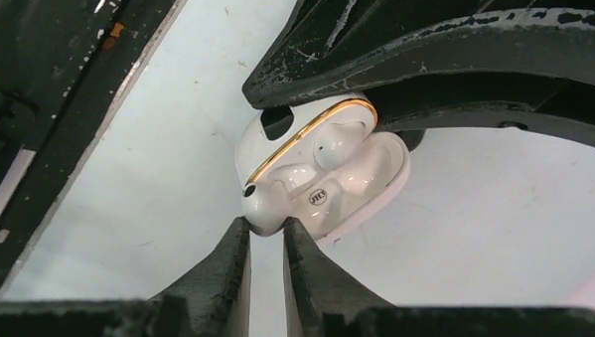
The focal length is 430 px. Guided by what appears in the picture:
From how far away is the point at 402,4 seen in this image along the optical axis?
0.121 metres

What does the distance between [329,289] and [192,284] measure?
0.028 metres

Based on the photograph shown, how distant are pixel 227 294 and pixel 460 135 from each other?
0.388m

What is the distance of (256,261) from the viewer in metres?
0.423

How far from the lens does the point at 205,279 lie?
0.291 ft

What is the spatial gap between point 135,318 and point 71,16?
0.907ft

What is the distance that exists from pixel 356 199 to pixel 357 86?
0.128ft

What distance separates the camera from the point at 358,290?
83mm

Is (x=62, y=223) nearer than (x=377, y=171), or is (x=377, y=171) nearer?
(x=377, y=171)

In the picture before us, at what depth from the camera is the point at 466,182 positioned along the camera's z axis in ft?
1.522

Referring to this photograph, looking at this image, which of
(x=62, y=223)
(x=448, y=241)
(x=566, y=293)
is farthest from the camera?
(x=566, y=293)

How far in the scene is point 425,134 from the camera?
0.410 meters

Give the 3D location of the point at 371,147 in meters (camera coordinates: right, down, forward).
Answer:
(0.024, -0.007, 0.145)

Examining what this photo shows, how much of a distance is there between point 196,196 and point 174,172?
0.101ft

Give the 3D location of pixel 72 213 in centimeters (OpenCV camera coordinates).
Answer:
(-18.0, 3.6, 32.8)

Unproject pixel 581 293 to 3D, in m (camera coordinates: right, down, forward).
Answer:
(0.440, 0.195, 0.688)

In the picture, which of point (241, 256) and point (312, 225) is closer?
point (241, 256)

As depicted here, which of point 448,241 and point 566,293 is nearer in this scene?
point 448,241

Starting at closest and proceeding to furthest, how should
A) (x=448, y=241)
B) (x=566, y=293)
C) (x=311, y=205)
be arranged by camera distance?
1. (x=311, y=205)
2. (x=448, y=241)
3. (x=566, y=293)

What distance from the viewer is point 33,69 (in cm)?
26.3

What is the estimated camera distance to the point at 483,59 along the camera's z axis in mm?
100

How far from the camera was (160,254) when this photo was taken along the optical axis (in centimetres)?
37.8

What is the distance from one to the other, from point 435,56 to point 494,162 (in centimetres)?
39.6
